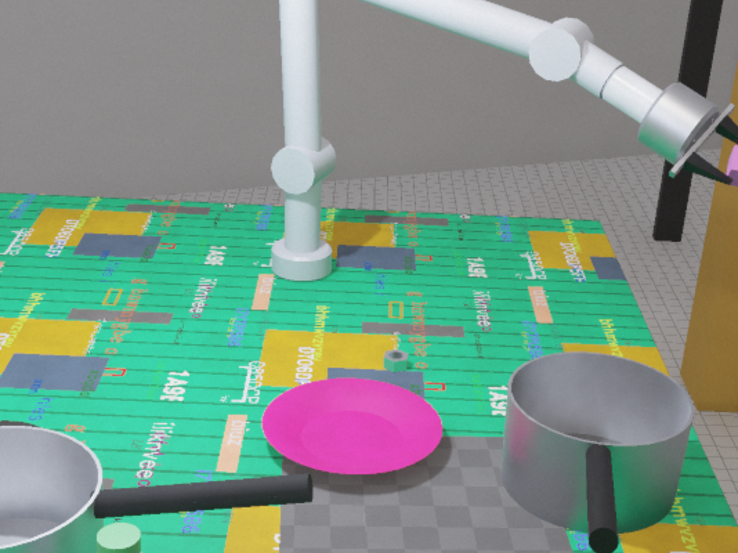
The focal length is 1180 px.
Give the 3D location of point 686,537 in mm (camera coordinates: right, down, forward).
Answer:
(284, 234, 1053)

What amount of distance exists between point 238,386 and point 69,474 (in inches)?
11.50

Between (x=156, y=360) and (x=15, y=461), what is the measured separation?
0.31 meters

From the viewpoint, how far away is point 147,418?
119.2 centimetres

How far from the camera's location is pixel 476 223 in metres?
1.72

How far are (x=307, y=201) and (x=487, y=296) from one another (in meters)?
0.26

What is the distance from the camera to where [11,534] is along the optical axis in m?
1.00

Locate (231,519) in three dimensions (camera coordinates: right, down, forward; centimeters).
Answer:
(-12.2, 21.6, 104.5)

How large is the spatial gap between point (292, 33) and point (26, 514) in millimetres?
649

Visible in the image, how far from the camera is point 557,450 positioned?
1029 millimetres

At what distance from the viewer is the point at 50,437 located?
989mm

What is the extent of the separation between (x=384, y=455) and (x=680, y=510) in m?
0.28

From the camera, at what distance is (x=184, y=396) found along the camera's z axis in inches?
48.62

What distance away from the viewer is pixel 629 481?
1027mm

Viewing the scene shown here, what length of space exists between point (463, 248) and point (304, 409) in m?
0.50

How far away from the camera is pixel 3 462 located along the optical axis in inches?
39.44

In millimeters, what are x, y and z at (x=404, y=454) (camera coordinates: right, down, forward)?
(34, 172, 1137)

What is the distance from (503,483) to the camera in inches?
43.78
